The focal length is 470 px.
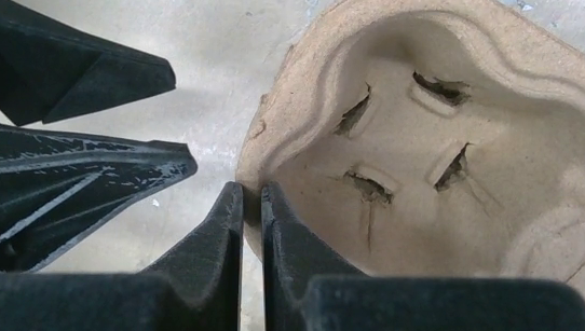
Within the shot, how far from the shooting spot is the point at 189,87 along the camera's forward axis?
0.276 metres

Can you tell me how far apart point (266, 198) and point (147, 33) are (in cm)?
18.9

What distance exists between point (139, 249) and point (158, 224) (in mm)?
27

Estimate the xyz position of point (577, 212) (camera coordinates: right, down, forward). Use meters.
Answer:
(0.086, 0.014, 0.148)

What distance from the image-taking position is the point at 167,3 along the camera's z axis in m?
0.263

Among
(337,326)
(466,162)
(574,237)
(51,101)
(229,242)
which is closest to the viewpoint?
(337,326)

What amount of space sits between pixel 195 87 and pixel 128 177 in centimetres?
12.1

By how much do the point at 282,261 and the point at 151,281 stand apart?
0.175 ft

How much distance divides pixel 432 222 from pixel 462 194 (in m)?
0.015

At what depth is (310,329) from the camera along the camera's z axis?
0.113ft

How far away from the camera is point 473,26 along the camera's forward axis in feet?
0.417

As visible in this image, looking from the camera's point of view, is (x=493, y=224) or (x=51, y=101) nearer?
(x=493, y=224)

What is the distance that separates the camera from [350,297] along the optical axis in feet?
0.111

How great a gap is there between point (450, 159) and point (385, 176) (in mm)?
23

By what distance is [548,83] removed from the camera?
131 millimetres

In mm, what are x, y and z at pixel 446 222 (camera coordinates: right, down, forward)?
(54, 20, 172)

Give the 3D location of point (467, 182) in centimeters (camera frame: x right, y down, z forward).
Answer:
(6.1, 0.6, 17.1)

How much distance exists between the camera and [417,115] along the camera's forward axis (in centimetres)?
16.6

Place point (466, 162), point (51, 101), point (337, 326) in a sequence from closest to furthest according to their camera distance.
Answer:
point (337, 326), point (466, 162), point (51, 101)

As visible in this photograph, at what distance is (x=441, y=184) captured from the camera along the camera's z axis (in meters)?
0.176

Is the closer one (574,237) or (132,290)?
(132,290)

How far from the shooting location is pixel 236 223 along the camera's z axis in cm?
10.8

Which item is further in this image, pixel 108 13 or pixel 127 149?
pixel 108 13
